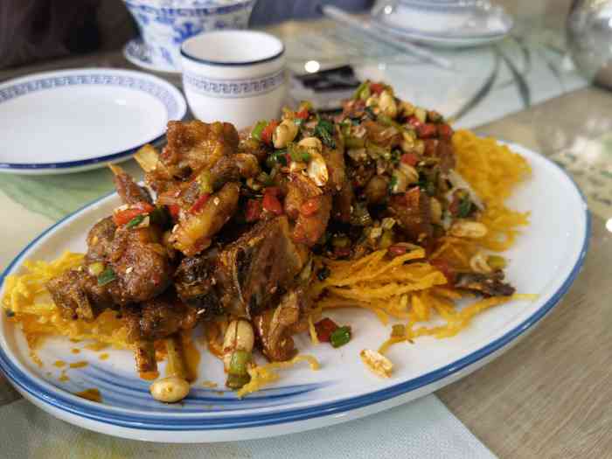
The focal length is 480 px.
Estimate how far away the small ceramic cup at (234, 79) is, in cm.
36.0
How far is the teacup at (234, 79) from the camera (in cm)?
36.0
